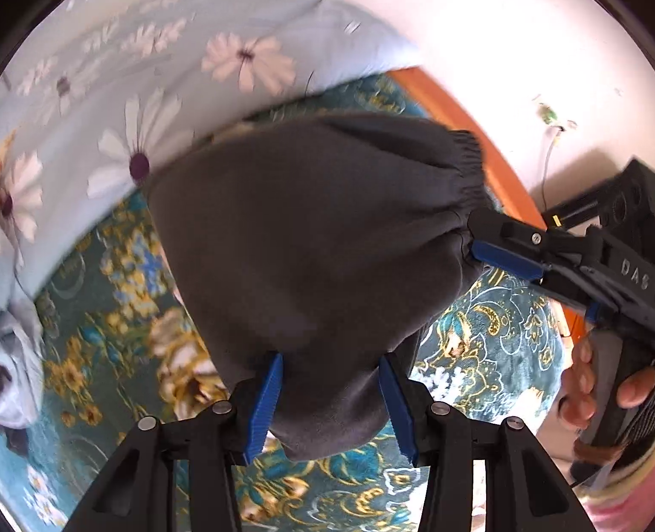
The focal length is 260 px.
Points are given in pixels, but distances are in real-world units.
<question>Give me the direct distance from point x=221, y=432 to point x=327, y=274. Roughly is fine.</question>
<answer>Measured point to point, point x=221, y=432 and point x=327, y=274 are 0.08 m apart.</answer>
<question>Of the two, point x=323, y=488 and point x=301, y=413, which one is farther back?</question>
<answer>Between point x=323, y=488 and point x=301, y=413, the greater distance from the camera belongs to point x=323, y=488.</answer>
<question>I want to know how far point x=221, y=432 is from the camera. Roughly is fine.</question>
<answer>By my estimate, point x=221, y=432 is 0.06 m from the camera.</answer>
<question>At what distance from the camera does point x=381, y=316 appear? Roughly is fine.</question>
<answer>The range from the camera to point x=381, y=316 is 0.12 m.</answer>
<question>What is the depth value of point x=382, y=137? Roughly is fine.</question>
<answer>The distance from the camera to point x=382, y=137 comes out to 0.14 m.</answer>
<question>Give the depth of point x=327, y=274 relative to the camera. Roughly is fine.</question>
<answer>In this image, the depth of point x=327, y=274 is roughly 0.12 m.</answer>
<question>how far point x=301, y=413 from point x=323, y=488
Roughly is fine.</question>
<answer>A straight line from point x=301, y=413 to point x=323, y=488 would be 0.25 m long.</answer>
